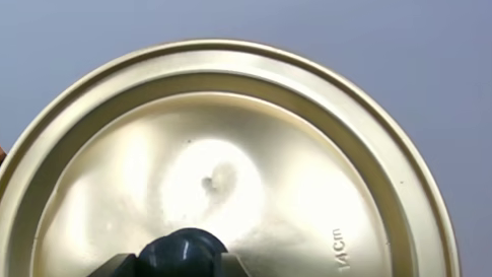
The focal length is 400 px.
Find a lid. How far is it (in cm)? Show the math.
Position in the image: (235, 140)
Edge pixels: (0, 170), (456, 248)
Size in the image = sqrt((456 - 0)^2 + (248 - 170)^2) = 463 px
Real size: about 16.1 cm
Distance = focal length * real size / size in the image = 400 * 16.1 / 463 = 13.9 cm
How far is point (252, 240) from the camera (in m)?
0.14
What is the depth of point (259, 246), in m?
0.14
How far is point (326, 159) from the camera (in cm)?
14.2
